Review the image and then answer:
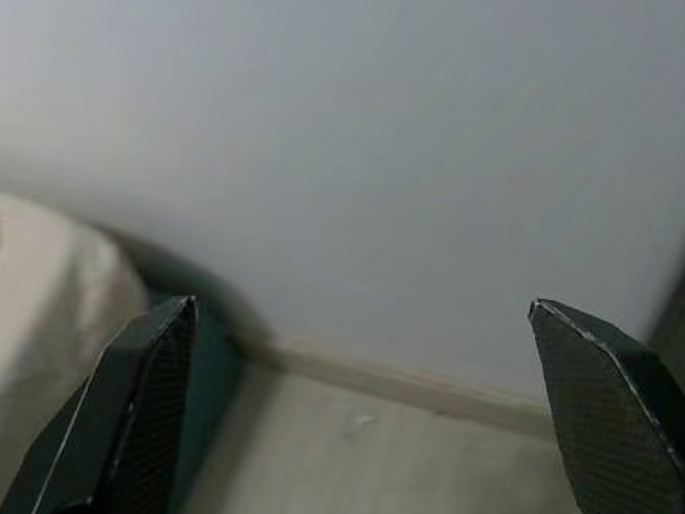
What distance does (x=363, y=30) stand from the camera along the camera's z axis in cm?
38.9

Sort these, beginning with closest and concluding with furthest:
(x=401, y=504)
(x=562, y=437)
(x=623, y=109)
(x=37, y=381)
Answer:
(x=562, y=437), (x=623, y=109), (x=37, y=381), (x=401, y=504)

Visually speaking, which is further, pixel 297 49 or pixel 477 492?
pixel 477 492

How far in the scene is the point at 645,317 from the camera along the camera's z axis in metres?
0.539

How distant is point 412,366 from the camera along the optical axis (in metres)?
0.776

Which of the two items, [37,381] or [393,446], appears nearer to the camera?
[37,381]

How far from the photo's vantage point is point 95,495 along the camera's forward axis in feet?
0.214

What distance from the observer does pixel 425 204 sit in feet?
1.666

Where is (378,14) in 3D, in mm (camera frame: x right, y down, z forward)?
(22, -151, 377)

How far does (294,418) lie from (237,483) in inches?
4.49

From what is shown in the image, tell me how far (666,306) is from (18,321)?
1.814 feet

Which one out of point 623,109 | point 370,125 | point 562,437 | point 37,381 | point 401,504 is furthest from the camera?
point 401,504

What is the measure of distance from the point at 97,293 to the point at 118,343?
0.547 metres

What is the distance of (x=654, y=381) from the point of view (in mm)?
82

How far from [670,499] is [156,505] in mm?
63

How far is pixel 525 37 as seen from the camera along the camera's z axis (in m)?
0.363

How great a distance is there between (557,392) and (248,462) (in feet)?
2.583

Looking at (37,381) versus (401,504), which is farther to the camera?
(401,504)

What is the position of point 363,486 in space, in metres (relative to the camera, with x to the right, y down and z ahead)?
(0.026, 0.297, 0.801)

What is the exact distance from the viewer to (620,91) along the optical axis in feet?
1.222

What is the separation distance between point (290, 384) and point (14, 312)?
0.430 meters

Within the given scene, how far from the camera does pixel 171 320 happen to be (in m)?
0.093

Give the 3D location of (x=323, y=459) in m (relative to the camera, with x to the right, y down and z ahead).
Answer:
(-0.027, 0.270, 0.822)
